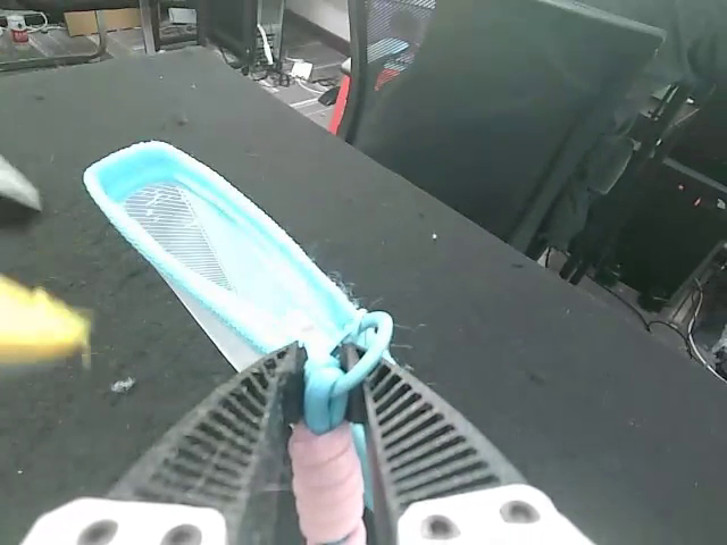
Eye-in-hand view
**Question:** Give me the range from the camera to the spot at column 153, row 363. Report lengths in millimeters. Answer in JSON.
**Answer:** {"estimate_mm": 340}

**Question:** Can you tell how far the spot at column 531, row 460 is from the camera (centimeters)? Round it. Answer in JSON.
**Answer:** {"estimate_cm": 34}

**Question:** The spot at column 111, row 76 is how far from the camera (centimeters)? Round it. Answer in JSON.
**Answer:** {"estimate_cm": 57}

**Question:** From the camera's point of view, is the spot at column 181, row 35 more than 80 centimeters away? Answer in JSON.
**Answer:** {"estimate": true}

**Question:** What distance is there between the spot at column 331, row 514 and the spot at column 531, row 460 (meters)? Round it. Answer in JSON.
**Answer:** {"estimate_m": 0.26}

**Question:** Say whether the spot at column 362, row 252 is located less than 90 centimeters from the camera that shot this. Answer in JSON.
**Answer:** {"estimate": true}

